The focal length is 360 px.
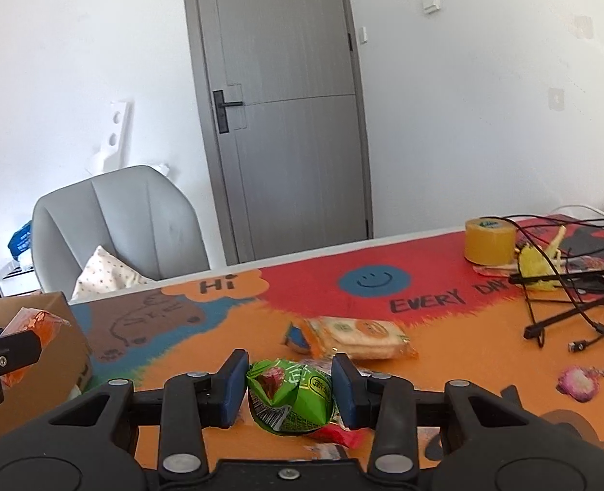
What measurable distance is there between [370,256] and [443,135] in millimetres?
895

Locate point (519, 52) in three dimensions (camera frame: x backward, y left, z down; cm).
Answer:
(-72.6, -57.0, -51.7)

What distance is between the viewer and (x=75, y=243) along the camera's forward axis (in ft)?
2.69

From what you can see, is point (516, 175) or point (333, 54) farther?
point (333, 54)

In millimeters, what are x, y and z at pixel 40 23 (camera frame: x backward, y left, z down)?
(-1372, 1472, -1326)

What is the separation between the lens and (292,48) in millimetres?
1757

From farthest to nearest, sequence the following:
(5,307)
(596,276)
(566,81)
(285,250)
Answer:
(285,250)
(566,81)
(596,276)
(5,307)

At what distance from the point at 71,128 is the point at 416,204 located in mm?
1840

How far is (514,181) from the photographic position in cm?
89.5

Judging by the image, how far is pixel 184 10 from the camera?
1.57 m

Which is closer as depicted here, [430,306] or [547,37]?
[430,306]

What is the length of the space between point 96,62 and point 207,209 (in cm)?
107.8

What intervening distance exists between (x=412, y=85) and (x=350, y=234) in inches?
40.76

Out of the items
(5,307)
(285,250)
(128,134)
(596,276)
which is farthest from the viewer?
(285,250)

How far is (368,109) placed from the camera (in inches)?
73.53

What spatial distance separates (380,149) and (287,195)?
57.5 cm

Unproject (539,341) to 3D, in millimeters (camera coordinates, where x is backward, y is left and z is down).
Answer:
(-304, -246, 93)

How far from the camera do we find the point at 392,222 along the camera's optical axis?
73.55 inches

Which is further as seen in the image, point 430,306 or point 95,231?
point 95,231

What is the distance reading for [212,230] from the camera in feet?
6.55

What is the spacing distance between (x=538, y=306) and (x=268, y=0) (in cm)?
194.8

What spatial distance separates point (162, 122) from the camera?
1747 mm

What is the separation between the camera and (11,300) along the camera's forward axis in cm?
30.1
